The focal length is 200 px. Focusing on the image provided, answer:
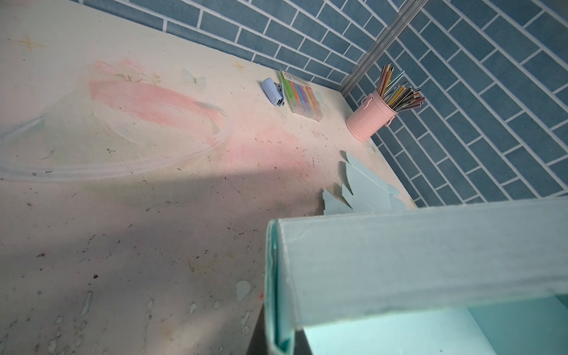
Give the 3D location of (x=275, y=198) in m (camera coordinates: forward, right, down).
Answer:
(0.327, -0.002, 0.008)

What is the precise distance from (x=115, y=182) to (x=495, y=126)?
0.83 m

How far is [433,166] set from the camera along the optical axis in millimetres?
639

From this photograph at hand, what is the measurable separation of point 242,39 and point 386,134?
0.57m

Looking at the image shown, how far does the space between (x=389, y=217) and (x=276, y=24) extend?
1.937 feet

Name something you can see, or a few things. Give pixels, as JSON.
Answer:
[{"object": "thin blue card", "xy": [277, 307]}]

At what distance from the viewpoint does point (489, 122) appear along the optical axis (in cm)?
53.2

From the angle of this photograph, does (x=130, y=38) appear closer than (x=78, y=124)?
No

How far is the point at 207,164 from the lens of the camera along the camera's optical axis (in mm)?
290

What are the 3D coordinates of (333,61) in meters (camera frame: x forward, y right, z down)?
(0.686, 0.197, -0.426)

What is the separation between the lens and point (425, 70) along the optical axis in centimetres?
62.5

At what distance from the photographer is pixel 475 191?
570 mm

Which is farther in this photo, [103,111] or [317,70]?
[317,70]

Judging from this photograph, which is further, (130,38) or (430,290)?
(130,38)

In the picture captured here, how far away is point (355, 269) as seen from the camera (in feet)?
0.20

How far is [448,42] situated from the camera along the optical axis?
0.58 m

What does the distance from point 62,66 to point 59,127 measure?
96 mm

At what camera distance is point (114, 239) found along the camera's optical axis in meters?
0.19
